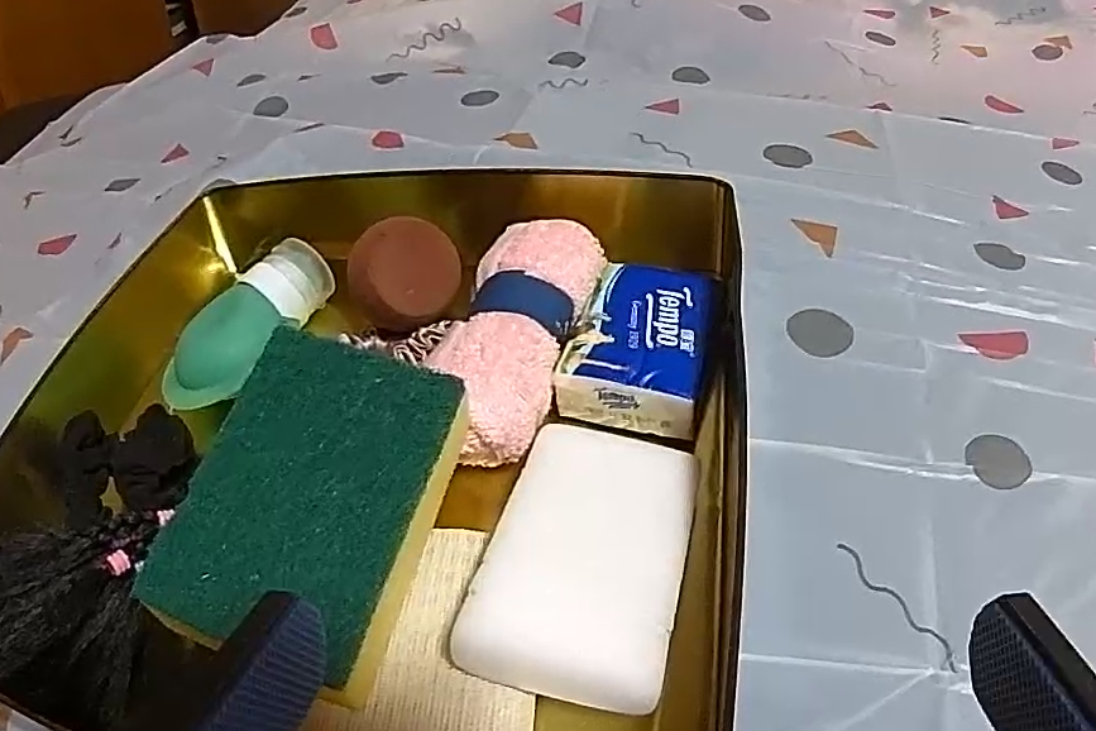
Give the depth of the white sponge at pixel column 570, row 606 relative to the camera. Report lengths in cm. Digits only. 21
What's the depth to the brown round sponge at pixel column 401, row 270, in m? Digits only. 0.29
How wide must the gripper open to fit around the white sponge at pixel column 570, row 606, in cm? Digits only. 6
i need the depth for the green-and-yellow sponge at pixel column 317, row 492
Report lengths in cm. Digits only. 20
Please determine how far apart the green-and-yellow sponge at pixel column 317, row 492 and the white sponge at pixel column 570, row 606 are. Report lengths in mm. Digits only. 77
